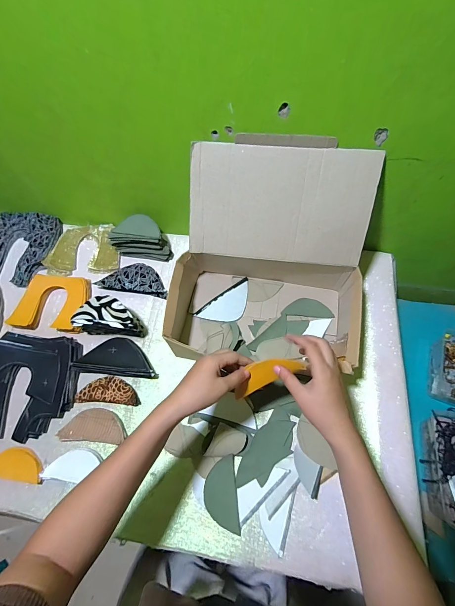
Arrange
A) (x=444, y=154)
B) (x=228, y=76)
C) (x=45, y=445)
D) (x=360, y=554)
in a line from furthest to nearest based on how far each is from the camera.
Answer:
(x=45, y=445) → (x=444, y=154) → (x=228, y=76) → (x=360, y=554)

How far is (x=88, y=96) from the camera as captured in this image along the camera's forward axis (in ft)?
1.492

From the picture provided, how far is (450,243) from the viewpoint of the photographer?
616 millimetres

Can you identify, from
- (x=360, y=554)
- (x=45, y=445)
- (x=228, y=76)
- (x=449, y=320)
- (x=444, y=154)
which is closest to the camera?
(x=360, y=554)

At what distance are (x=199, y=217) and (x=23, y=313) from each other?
0.430m

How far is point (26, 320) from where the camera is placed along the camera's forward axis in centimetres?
62.1

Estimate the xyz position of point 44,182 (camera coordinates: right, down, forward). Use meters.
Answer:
(-0.403, -0.266, 0.644)

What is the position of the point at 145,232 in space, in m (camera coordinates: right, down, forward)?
(-0.184, -0.157, 0.652)

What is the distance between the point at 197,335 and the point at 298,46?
480 mm

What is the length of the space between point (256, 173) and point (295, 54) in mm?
164

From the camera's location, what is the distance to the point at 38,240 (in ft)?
2.285

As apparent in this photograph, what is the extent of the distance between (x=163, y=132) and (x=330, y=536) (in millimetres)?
696

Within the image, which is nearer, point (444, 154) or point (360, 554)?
point (360, 554)

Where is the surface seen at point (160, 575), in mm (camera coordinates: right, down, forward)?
(-105, 430, 461)

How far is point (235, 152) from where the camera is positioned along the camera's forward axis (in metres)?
0.490

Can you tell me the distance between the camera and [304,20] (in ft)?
1.114

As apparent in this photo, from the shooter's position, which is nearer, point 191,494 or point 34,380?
point 191,494

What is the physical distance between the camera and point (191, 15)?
0.349m

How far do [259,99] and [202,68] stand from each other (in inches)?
3.44

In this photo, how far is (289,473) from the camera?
1.606 feet

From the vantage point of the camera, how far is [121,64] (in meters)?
0.405

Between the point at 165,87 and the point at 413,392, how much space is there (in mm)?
752

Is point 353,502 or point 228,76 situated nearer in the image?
point 353,502
